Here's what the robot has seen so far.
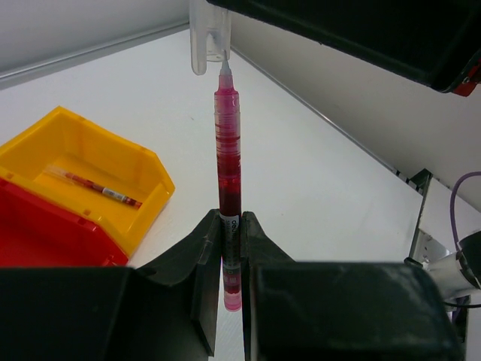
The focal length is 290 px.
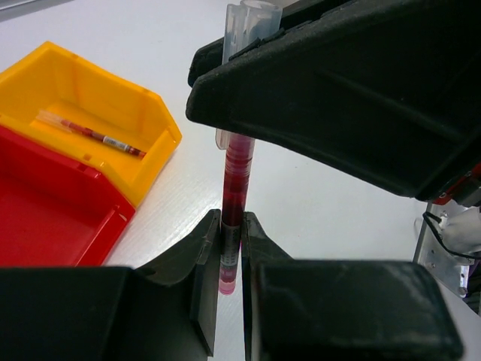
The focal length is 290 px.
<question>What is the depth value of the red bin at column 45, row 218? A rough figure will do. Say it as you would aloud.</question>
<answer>three hundred seven millimetres</answer>
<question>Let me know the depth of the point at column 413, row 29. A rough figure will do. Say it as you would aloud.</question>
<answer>seventy millimetres</answer>
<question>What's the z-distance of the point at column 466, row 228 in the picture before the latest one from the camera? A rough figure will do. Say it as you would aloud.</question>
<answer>six hundred fifty-five millimetres</answer>
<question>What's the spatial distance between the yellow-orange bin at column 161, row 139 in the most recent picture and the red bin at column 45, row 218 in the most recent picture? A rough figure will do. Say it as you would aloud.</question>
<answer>one hundred fifty millimetres</answer>
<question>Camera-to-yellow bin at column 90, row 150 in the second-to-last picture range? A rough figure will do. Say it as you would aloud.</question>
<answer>four hundred two millimetres</answer>
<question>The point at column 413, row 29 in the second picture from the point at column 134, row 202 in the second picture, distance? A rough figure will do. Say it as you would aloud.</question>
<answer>two hundred ninety-six millimetres</answer>
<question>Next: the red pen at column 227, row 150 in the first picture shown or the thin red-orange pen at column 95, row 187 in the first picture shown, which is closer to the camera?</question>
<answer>the red pen</answer>
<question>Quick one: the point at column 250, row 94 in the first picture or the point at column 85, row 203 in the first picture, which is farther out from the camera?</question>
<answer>the point at column 250, row 94 in the first picture</answer>
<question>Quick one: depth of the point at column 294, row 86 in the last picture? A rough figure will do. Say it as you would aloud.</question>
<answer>eighty millimetres</answer>
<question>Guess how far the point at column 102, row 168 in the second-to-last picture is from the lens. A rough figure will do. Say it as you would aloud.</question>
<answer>four hundred twenty-one millimetres</answer>
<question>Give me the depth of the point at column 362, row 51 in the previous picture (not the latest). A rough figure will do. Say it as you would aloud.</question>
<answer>ninety-eight millimetres</answer>
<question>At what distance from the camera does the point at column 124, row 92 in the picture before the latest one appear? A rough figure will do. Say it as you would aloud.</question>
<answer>five hundred thirty-one millimetres</answer>
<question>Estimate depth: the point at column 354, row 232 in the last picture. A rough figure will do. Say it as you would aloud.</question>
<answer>four hundred forty-eight millimetres</answer>
